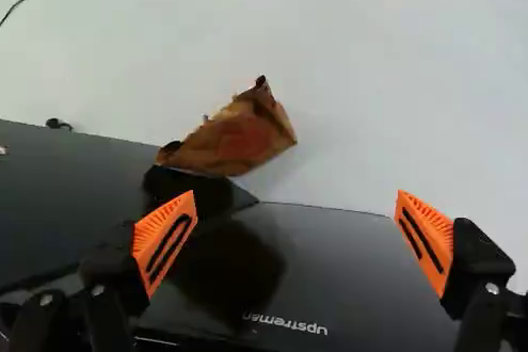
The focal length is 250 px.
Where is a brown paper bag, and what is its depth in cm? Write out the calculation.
Location: (251, 130)
Opposite edges: (193, 171), (281, 107)
Span in the image = √((281 − 193)² + (171 − 107)²) = 109 px
Physical span ≈ 35.2 cm
Depth = focal length × physical span / span in the image = 250 × 35.2 / 109 = 80.7 cm
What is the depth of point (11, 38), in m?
1.311
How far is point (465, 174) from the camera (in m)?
0.878
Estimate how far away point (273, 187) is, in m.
0.986
